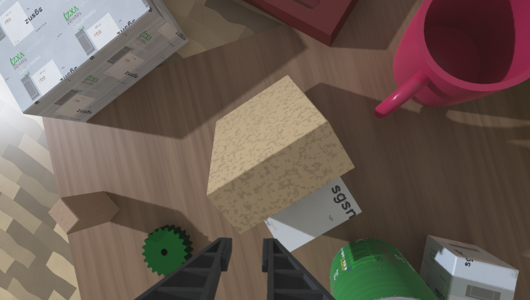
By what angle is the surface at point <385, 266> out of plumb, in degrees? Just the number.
0
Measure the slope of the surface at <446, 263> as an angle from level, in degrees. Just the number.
90
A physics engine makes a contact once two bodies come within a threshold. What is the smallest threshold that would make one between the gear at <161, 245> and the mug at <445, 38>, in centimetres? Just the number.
19.4
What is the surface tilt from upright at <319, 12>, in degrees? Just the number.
90
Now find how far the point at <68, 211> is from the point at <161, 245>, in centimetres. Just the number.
8.1
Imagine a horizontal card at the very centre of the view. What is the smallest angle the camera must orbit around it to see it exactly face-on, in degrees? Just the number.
10
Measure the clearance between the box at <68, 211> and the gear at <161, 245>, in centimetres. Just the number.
4.2
